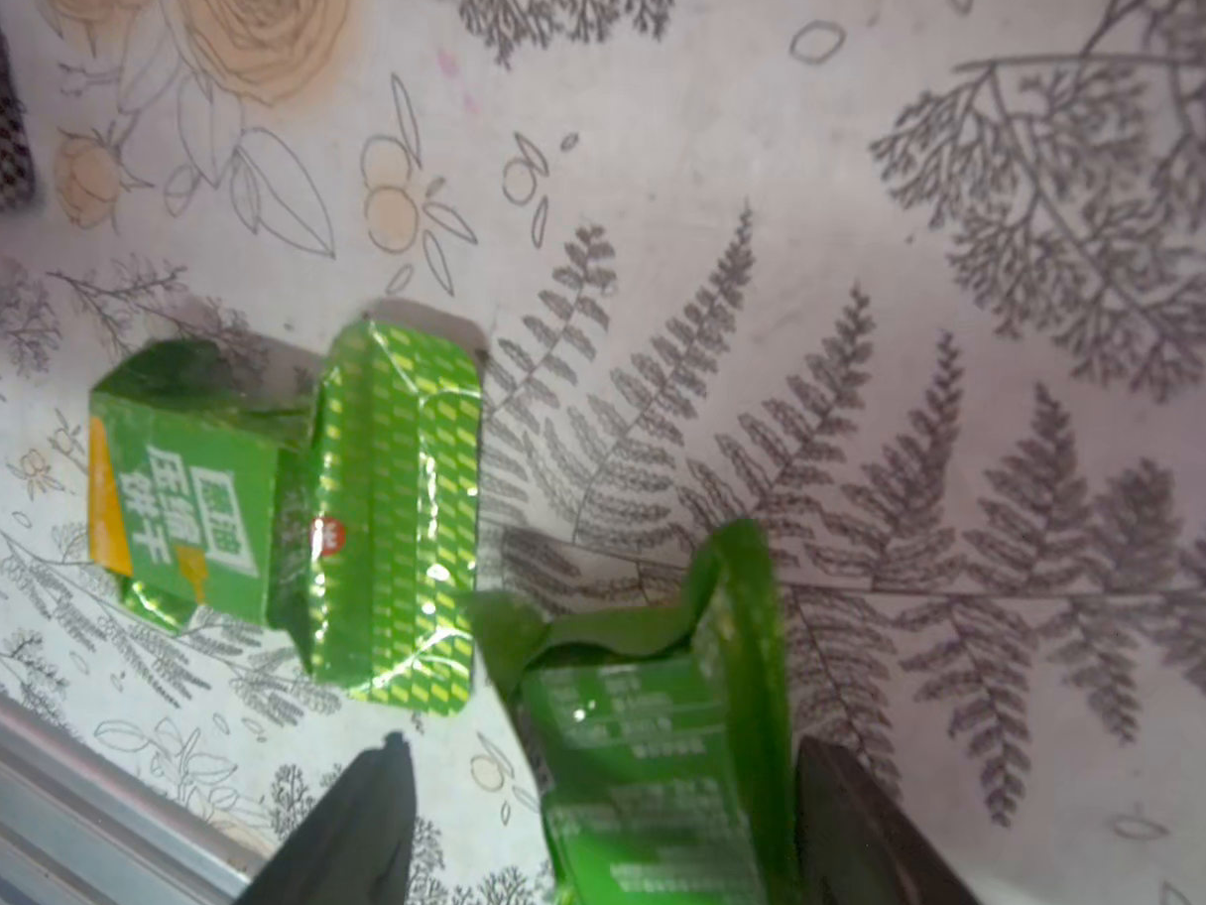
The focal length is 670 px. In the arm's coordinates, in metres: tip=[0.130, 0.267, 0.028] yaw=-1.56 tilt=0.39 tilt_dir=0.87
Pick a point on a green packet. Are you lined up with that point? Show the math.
Green packet: pixel (296, 512)
Going straight down, the gripper lands at: (607, 777)
Gap right in the image ≈ -0.058 m
Gap up in the image ≈ 0.030 m
Image right, in the arm's axes = (cos(yaw), sin(yaw)) = (cos(-1.56), sin(-1.56)) = (0.011, -1.000)
Image up, in the arm's axes = (-sin(yaw), cos(yaw)) = (1.000, 0.011)
Move = gap right · image right + gap up · image up = -0.058 · (0.011, -1.000) + 0.030 · (1.000, 0.011) = (0.029, 0.058) m
Goal = tip + move = (0.130, 0.267) + (0.029, 0.058) = (0.159, 0.325) m
Length of the move = √(0.029² + 0.058²) = 0.065 m
Lined up (within 0.02 m)? 0.065 ≥ 0.02, so no
